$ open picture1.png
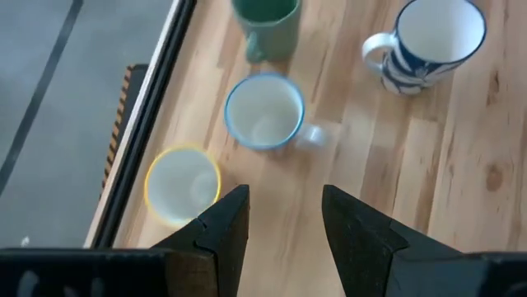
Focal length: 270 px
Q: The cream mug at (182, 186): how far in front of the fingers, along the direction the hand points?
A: 171 mm along the approach axis.
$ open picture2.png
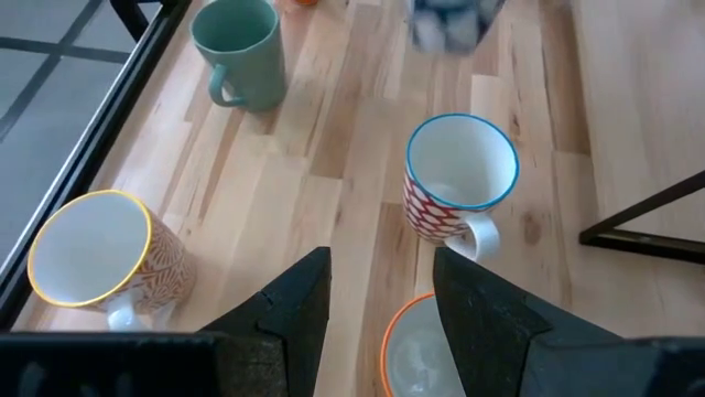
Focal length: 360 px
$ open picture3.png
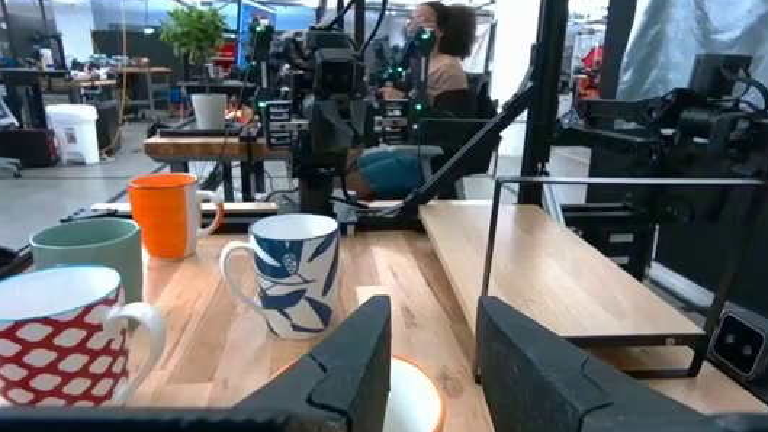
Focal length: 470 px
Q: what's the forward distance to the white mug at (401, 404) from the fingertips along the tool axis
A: 83 mm.
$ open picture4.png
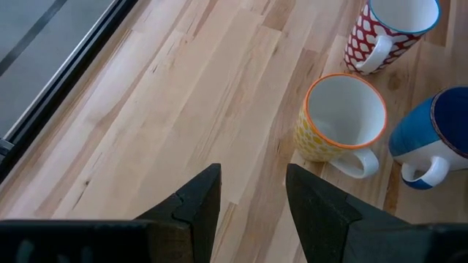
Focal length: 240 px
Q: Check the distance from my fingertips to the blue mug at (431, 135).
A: 242 mm from the fingertips.
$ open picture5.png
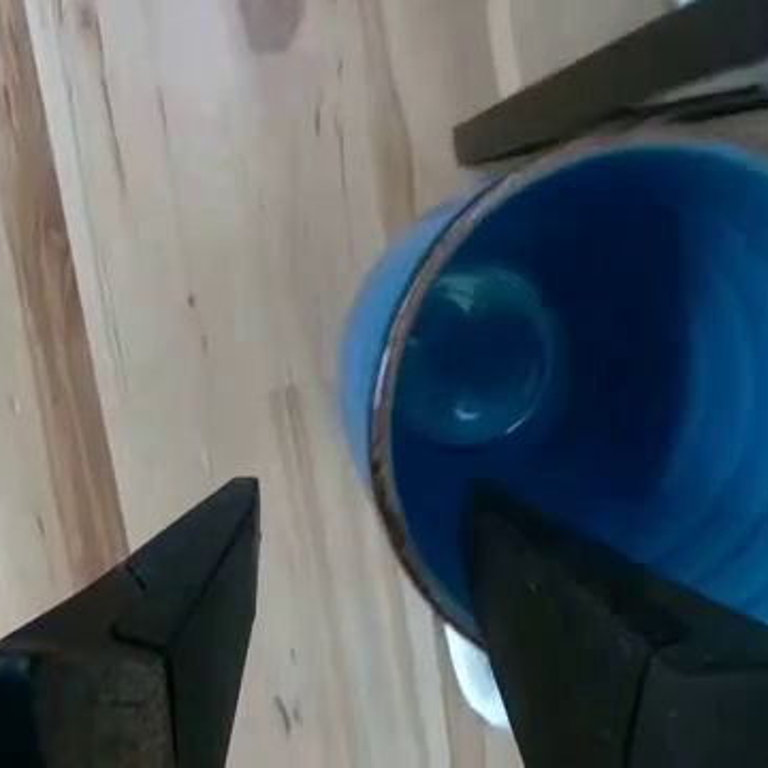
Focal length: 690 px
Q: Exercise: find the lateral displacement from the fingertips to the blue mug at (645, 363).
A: Looks like 68 mm right.
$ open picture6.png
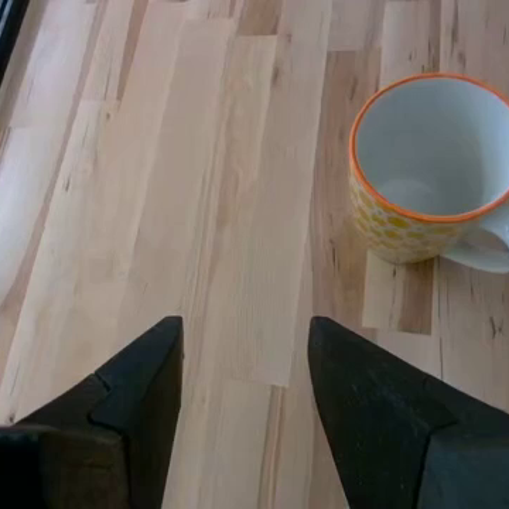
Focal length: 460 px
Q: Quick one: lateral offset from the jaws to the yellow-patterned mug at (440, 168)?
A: My estimate is 140 mm right.
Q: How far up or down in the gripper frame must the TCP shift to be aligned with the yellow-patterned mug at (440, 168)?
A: Move 9 mm up.
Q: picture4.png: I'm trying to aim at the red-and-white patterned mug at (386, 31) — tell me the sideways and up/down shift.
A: Translate 169 mm right and 75 mm up.
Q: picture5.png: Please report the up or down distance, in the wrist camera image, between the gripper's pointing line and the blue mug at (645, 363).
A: The blue mug at (645, 363) is 7 mm up.
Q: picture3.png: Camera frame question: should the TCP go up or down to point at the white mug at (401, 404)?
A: Down in the wrist-cam view.
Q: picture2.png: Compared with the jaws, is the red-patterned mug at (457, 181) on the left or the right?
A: Easy: right.
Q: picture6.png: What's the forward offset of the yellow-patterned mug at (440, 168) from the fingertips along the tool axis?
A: 205 mm in the pointing direction.
